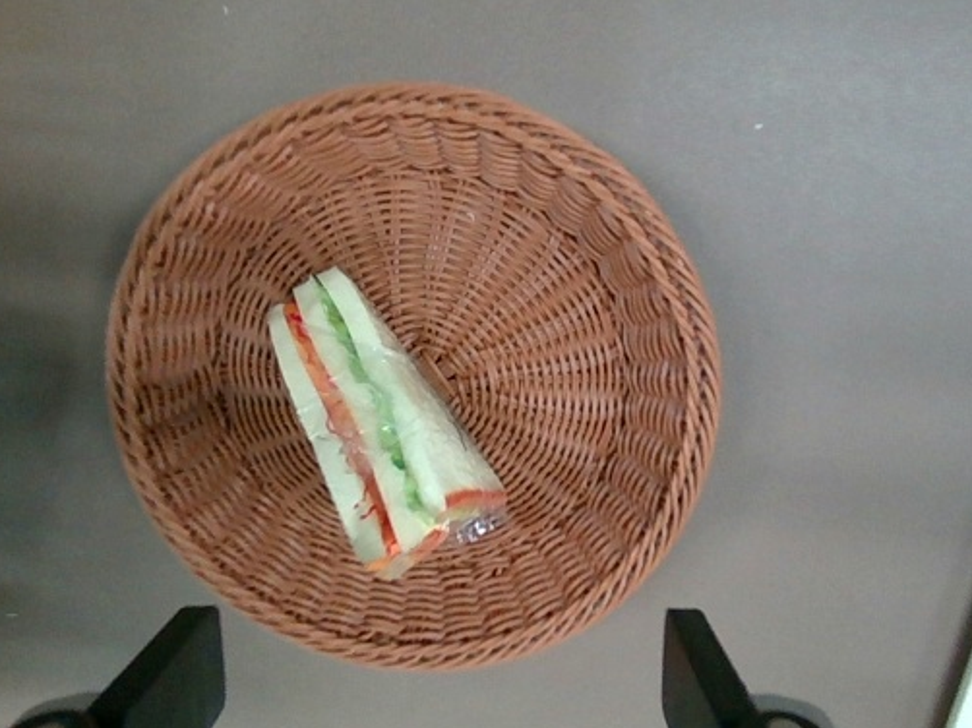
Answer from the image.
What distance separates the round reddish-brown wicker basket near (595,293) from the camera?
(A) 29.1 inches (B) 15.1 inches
(B)

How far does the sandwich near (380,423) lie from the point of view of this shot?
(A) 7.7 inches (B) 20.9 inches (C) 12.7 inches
(C)

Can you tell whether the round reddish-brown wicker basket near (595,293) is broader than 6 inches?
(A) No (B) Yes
(B)

